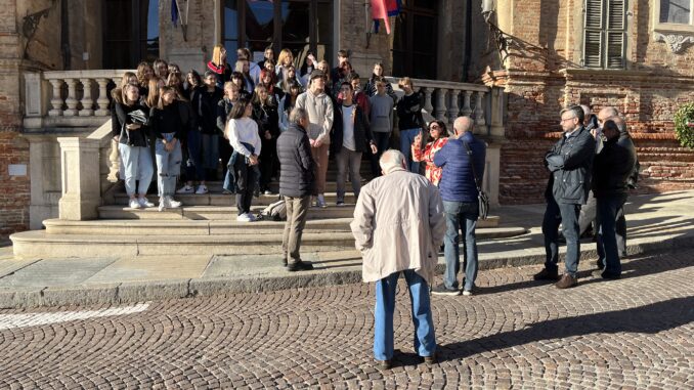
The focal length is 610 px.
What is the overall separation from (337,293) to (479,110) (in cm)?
743

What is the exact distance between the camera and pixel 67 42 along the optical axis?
1419 centimetres

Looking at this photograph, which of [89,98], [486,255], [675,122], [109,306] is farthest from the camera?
[675,122]

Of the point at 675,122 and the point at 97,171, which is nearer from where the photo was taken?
the point at 97,171

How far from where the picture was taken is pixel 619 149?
7.17 m

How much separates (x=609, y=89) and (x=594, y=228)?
6310mm

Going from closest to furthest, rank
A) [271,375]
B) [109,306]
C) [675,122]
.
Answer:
[271,375] < [109,306] < [675,122]

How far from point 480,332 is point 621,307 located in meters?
1.69

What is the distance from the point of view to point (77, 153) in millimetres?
8969

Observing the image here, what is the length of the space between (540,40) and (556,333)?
10.5 metres

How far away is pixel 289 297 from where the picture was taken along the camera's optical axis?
6641 mm

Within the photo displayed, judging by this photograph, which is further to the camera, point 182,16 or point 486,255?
point 182,16

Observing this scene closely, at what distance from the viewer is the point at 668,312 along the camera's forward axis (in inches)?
224

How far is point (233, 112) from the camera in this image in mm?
8180

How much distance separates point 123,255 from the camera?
832 cm

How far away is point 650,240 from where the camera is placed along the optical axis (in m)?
8.97

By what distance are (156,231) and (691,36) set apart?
1297cm

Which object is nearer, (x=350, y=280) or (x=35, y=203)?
(x=350, y=280)

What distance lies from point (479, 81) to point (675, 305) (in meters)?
10.2

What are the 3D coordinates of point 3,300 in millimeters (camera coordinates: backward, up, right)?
(-6527, -1130, -3680)

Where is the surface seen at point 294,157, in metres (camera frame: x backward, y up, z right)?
(-6.96, 0.43, -0.60)

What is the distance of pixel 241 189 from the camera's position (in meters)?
8.58

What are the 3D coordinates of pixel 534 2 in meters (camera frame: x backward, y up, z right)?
(-13.96, 4.41, 4.30)
